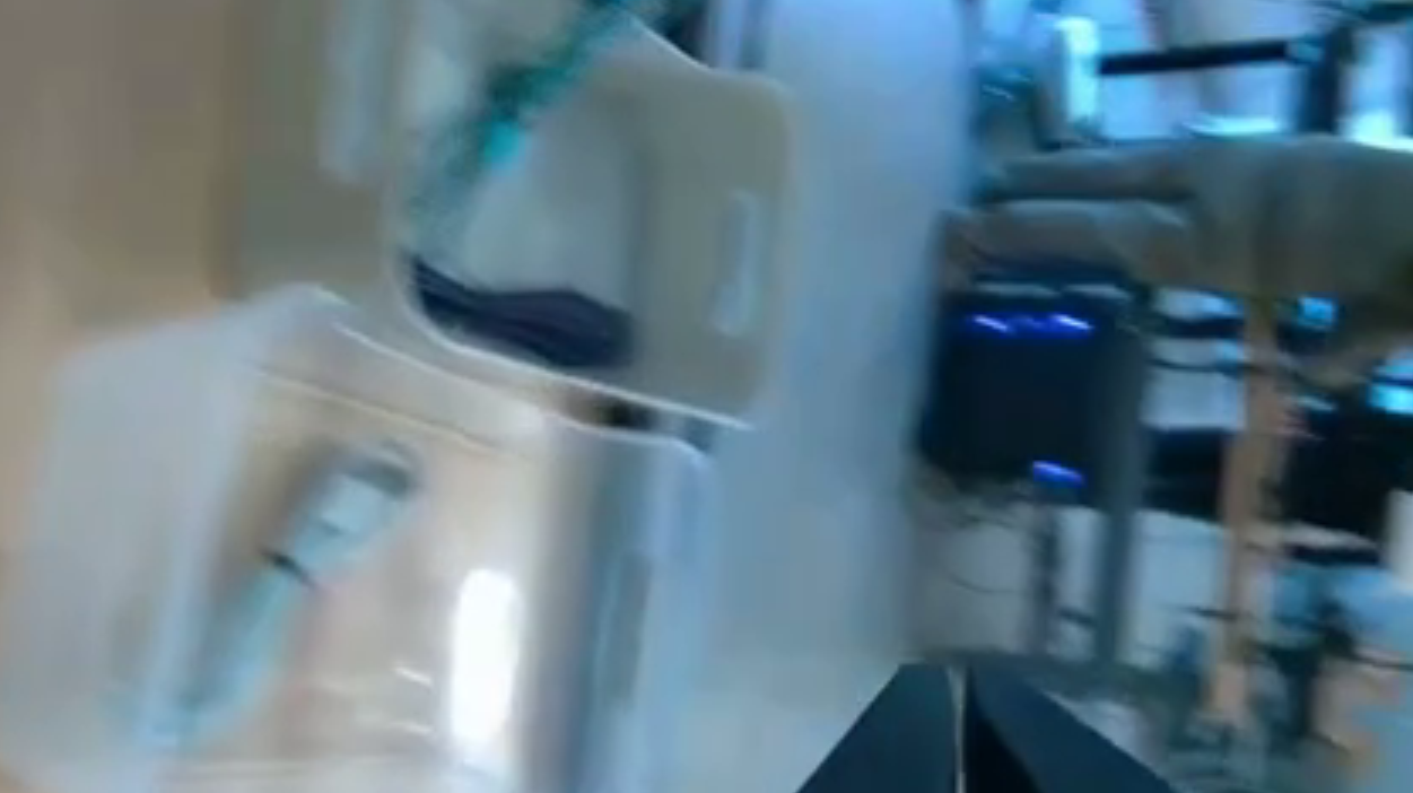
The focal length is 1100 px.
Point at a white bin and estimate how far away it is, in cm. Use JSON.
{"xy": [455, 703], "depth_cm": 41.5}
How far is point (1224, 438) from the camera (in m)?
2.961
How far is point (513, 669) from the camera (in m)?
0.441
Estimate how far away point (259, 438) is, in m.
0.334
